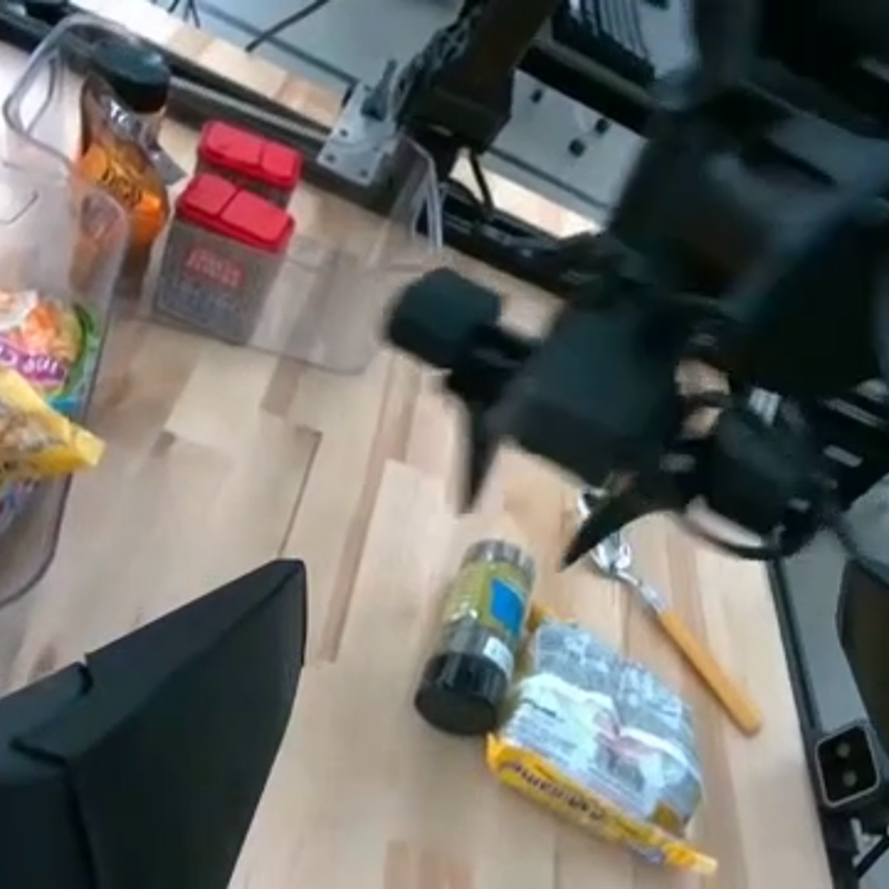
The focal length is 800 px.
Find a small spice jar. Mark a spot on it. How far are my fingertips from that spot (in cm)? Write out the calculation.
Where the fingertips would meet: at (582, 592), depth ≈ 11.0 cm
Small spice jar: at (470, 635), depth ≈ 41.6 cm
Ahead = object depth - fingertip depth = 41.6 - 11.0 = 30.6 cm
Right of the fingertips ≈ -3.0 cm
Down from the fingertips ≈ 7.6 cm
Total distance = √(ahead² + right² + down²) = √(30.6² + (-3.0)² + 7.6²) = 31.7 cm
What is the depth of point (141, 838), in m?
0.067
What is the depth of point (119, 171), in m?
0.457
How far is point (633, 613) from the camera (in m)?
0.539
